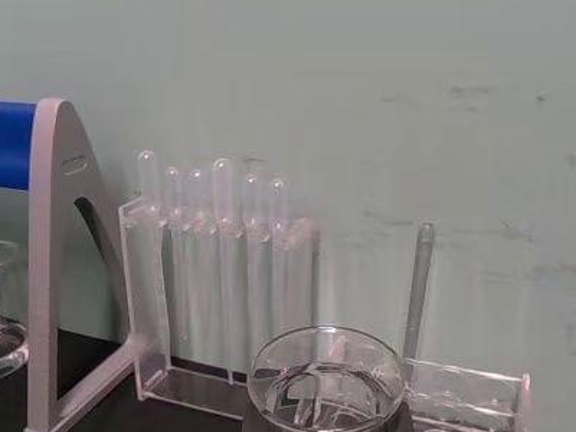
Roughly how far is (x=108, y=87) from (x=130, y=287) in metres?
0.183

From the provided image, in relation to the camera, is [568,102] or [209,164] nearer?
[568,102]

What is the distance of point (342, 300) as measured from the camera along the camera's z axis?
0.495 meters

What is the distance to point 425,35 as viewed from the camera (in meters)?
0.404

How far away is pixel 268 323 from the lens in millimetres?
525

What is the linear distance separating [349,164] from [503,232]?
12.9cm

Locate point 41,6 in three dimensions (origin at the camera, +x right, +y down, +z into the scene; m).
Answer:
(-0.222, -0.188, 0.520)

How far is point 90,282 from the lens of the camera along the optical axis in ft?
1.985

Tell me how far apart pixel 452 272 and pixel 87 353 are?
1.267ft

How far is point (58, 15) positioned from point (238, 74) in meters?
0.183

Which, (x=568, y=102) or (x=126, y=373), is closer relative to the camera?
(x=568, y=102)

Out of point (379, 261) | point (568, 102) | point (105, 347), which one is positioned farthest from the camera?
point (105, 347)

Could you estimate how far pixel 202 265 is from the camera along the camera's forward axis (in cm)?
52.1

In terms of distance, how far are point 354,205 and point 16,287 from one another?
340 millimetres

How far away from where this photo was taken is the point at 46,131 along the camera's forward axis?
435 mm

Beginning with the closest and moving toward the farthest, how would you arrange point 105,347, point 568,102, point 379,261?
point 568,102 → point 379,261 → point 105,347

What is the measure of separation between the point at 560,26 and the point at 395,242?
194mm

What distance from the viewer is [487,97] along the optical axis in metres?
0.400

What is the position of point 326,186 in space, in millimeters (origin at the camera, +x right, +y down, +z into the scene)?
(32, -24, 468)

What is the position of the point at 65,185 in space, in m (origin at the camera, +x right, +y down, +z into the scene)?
(-0.175, -0.024, 0.452)

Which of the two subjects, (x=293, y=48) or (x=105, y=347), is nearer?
(x=293, y=48)

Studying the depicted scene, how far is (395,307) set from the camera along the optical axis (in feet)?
1.568

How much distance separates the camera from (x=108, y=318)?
0.612 metres
